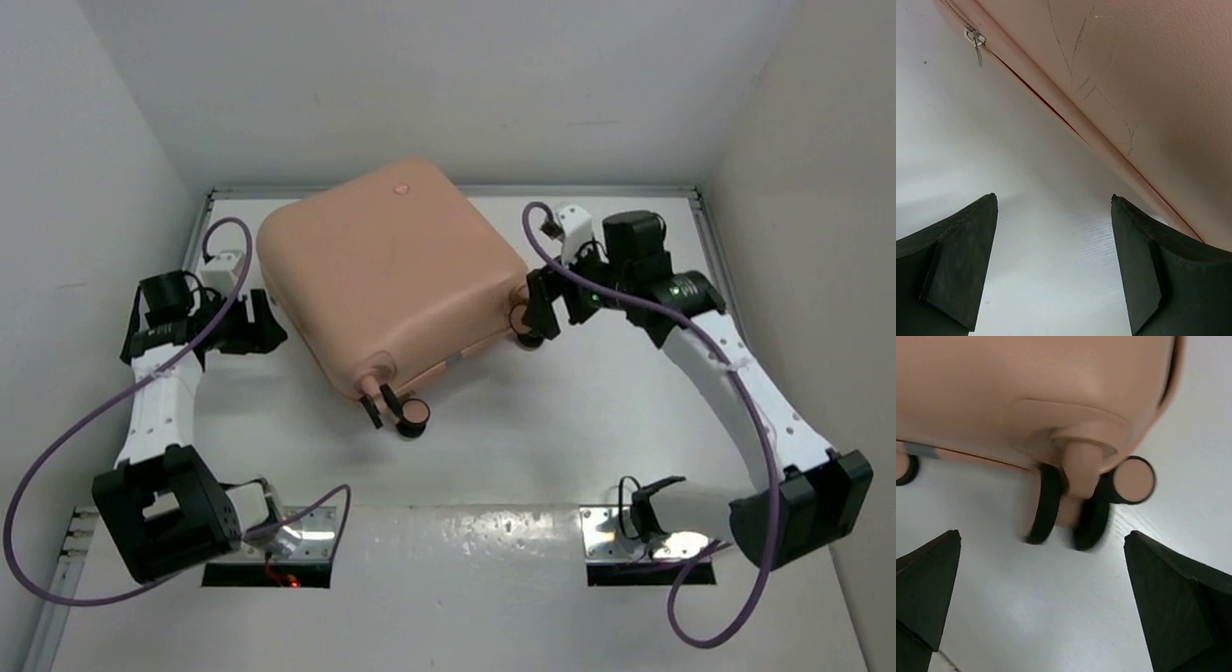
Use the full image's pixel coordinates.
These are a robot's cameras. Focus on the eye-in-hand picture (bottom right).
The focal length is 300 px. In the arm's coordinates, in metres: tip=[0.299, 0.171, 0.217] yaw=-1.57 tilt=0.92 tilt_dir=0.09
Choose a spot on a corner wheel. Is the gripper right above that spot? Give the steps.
Corner wheel: at (1061, 505)
Where the gripper would land: (1049, 532)
Gap right in the picture ≈ 0.007 m
Gap up in the picture ≈ 0.016 m
Picture right, in the arm's axes = (cos(yaw), sin(yaw)) = (cos(-1.57), sin(-1.57)) = (0.001, -1.000)
Picture up, in the arm's axes = (-sin(yaw), cos(yaw)) = (1.000, 0.001)
Move = gap right × picture right + gap up × picture up = 0.007 × (0.001, -1.000) + 0.016 × (1.000, 0.001) = (0.016, -0.007) m
Goal = tip + move = (0.299, 0.171) + (0.016, -0.007) = (0.315, 0.164) m
Distance to move = √(0.016² + (-0.007)²) = 0.017 m
Lined up (within 0.02 m)? 0.017 < 0.02, so yes
